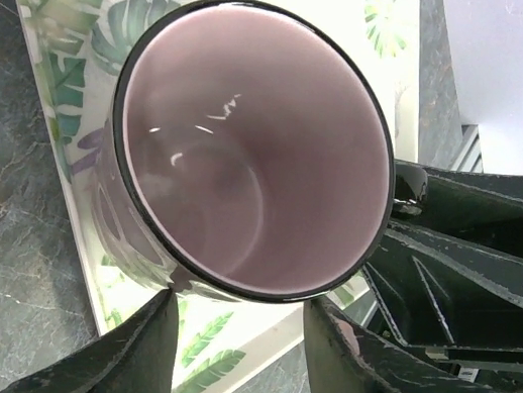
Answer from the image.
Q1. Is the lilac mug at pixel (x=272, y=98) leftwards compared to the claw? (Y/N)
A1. N.

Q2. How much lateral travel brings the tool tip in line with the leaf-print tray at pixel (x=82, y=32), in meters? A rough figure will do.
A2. That's 0.06 meters to the left.

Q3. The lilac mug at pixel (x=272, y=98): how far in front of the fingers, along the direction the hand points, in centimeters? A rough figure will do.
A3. 6 centimeters or so.

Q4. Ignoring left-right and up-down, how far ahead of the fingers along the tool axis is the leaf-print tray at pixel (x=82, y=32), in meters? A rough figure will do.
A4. Around 0.09 meters to go.

